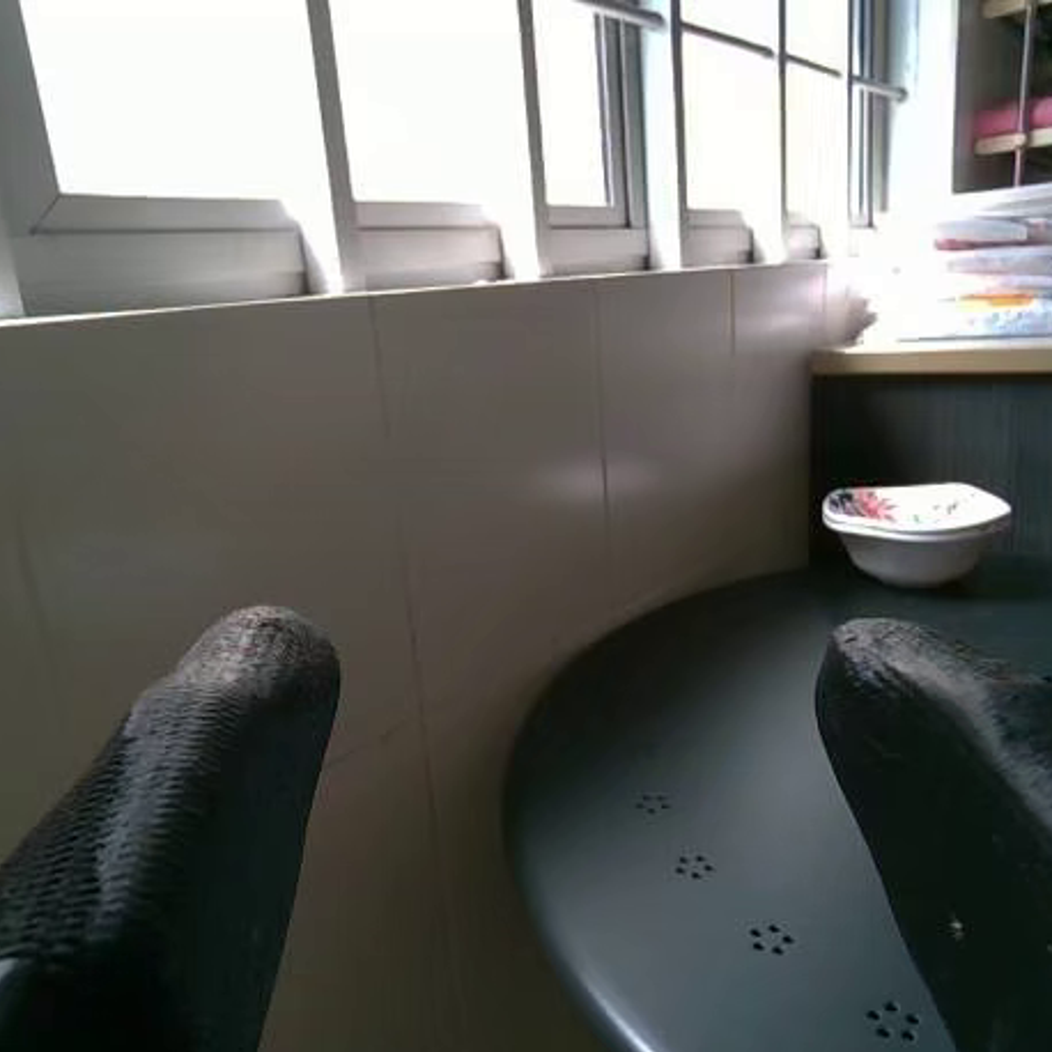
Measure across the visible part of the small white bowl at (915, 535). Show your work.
Actual size: about 10.7 cm
Edge pixels: (842, 539), (998, 532)
Apparent size = sqrt((998 - 842)^2 + (539 - 532)^2) = 156 px
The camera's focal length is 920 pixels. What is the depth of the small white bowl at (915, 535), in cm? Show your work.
Depth = focal length * actual size / apparent size = 920 * 10.7 / 156 = 63.1 cm
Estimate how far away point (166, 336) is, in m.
0.373
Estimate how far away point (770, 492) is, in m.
0.824
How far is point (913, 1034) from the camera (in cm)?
29.8
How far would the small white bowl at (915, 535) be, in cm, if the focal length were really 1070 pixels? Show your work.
Depth = focal length * actual size / apparent size = 1070 * 10.7 / 156 = 73.4 cm
